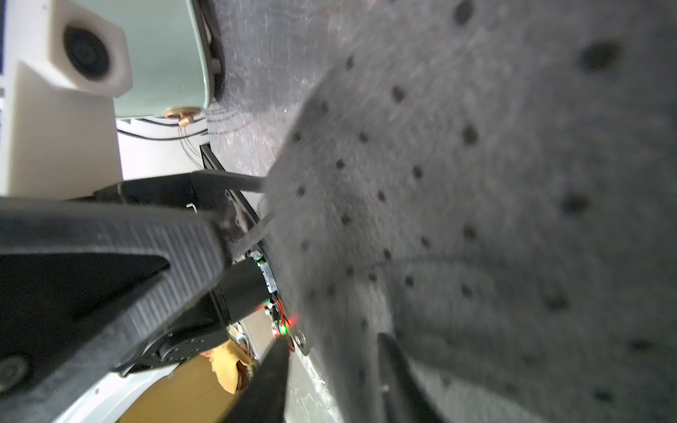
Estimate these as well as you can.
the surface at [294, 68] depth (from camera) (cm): 16
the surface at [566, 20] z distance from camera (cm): 5
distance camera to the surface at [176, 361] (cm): 23
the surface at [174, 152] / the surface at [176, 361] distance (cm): 41
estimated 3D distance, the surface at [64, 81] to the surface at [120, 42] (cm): 3
